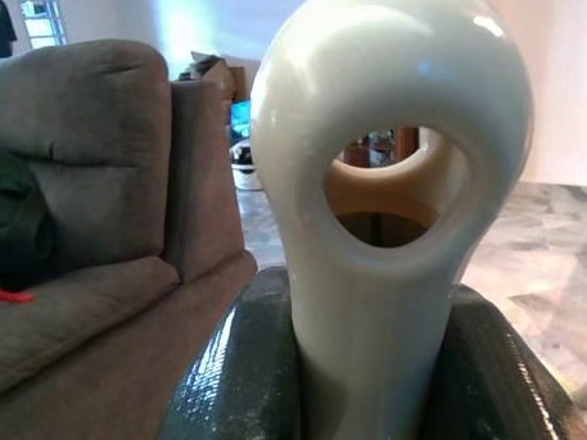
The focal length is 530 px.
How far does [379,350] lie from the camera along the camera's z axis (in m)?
0.065

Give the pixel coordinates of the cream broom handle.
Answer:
[388, 110]

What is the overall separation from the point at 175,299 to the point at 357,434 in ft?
3.048

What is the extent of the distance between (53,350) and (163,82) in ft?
1.614

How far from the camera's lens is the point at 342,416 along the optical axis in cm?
7.1

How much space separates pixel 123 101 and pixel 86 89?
2.66 inches

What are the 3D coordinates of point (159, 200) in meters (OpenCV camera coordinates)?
(-0.241, -0.035, 0.963)

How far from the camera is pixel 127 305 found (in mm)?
883

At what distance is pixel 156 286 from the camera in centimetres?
93.3

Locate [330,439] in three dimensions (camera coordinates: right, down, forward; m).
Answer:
(0.005, 0.032, 0.075)

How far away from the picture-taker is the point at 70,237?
925mm

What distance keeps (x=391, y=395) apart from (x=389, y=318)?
0.014 metres

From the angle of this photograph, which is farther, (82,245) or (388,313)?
(82,245)

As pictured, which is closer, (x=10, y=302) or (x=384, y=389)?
(x=384, y=389)

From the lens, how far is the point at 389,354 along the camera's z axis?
6.5 centimetres

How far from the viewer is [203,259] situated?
102.5 cm

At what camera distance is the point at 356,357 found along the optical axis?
6.5 cm
